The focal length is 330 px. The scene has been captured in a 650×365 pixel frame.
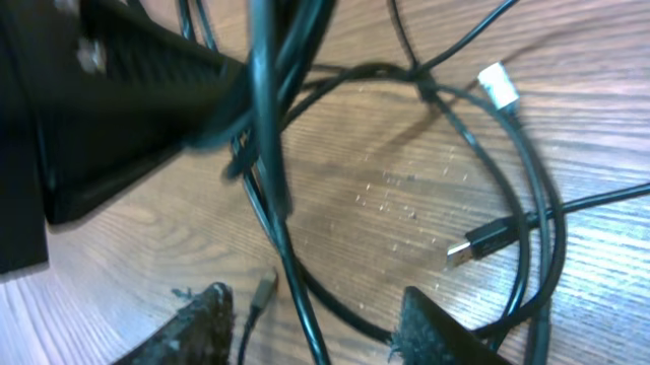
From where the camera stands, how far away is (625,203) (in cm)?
15.5

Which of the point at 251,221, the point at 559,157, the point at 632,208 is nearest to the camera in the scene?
the point at 632,208

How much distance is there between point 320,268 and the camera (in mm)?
232

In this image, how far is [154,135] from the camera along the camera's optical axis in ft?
0.291

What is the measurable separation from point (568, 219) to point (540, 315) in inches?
1.97

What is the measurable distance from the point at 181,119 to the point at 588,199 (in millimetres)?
189

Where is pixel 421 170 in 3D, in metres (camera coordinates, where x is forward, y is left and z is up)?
(0.217, -0.066, 0.007)

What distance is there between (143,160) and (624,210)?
8.03 inches

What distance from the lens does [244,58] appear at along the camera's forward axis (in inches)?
15.47

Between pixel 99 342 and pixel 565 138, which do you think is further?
pixel 99 342

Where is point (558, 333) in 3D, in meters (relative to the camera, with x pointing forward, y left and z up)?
(0.151, -0.109, -0.071)

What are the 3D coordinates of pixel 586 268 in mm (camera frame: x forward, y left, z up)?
(154, -125, -41)

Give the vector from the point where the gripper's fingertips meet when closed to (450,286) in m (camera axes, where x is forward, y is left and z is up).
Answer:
(0.088, -0.072, -0.024)

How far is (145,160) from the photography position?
9.5 centimetres

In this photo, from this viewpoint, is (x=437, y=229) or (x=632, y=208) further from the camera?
(x=437, y=229)

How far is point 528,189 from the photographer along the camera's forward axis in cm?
17.9

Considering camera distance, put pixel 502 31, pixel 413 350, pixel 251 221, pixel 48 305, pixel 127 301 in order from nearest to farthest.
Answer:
pixel 413 350, pixel 502 31, pixel 251 221, pixel 127 301, pixel 48 305

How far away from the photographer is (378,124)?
0.821 feet

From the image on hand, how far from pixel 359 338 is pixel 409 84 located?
0.180 metres

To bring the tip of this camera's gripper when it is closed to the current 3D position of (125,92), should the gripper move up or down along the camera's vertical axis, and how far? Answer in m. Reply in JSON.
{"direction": "up", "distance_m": 0.055}

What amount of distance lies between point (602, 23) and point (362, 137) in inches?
6.21

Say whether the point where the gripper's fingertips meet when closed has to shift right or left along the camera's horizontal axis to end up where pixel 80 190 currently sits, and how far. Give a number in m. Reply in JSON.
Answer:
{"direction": "left", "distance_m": 0.060}

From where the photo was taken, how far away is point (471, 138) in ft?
0.678

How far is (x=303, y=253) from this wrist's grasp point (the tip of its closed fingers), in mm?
151

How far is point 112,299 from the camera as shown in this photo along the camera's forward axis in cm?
36.0

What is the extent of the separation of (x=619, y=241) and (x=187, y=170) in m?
0.364

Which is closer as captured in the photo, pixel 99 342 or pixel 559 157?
pixel 559 157
